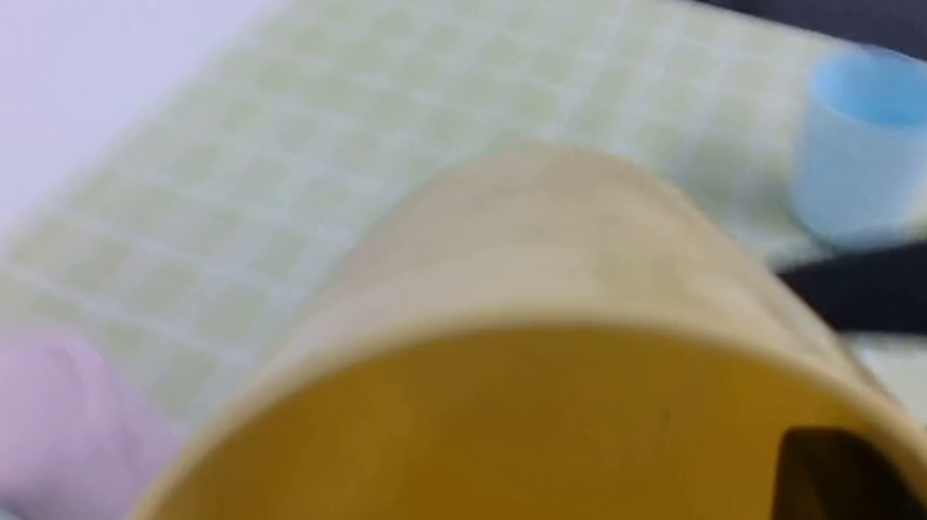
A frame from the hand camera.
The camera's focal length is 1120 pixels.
Query: Longest visible extent of the blue cup @ (881, 113)?
Result: 10.9 cm
Query: i need the depth for the blue cup @ (881, 113)
Result: 63.9 cm
